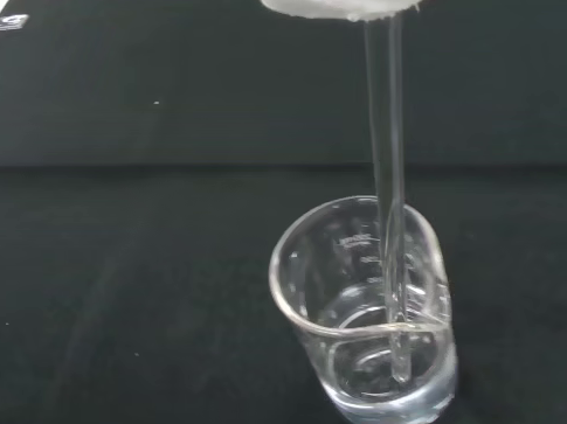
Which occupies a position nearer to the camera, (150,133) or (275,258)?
(275,258)

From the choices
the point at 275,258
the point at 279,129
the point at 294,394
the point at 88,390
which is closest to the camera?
the point at 275,258

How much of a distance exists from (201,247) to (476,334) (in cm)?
17.3

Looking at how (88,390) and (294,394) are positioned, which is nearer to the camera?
(294,394)

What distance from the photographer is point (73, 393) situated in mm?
394

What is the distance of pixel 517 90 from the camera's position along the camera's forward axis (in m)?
0.457

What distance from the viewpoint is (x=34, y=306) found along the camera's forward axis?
44.3cm

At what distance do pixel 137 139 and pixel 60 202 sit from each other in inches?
2.83

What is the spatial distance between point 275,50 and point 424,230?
0.303 meters

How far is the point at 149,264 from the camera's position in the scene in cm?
44.1

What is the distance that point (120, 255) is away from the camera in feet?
1.483

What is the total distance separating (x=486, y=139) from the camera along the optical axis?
0.438m

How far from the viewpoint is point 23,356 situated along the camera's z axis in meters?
0.419

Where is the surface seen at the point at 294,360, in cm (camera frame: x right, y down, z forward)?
(0.6, 7.8, 37.3)

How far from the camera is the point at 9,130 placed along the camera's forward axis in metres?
0.569

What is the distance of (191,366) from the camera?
0.386 metres

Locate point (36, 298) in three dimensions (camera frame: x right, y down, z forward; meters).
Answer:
(-0.155, 0.055, 0.446)

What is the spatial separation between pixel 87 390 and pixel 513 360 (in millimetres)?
226

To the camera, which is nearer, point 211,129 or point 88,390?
point 88,390

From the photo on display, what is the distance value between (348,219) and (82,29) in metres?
0.419

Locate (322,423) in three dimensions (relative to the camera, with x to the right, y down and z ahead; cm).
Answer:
(1.9, 10.4, 34.7)

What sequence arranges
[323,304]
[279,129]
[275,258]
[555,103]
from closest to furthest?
[275,258], [323,304], [555,103], [279,129]
